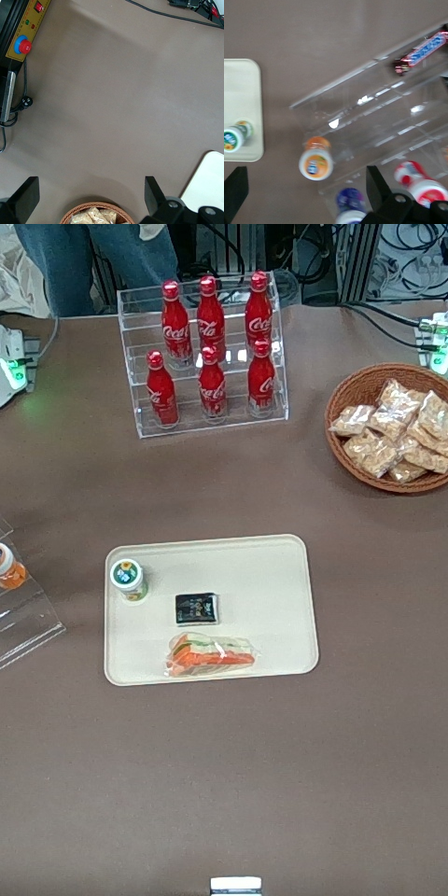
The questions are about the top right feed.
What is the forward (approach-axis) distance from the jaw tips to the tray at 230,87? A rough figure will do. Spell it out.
thirty-six centimetres
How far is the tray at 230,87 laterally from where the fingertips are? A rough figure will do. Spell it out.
left twenty-two centimetres
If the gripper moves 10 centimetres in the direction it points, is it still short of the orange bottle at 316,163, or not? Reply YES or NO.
YES
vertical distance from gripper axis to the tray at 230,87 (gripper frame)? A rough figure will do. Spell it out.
up four centimetres
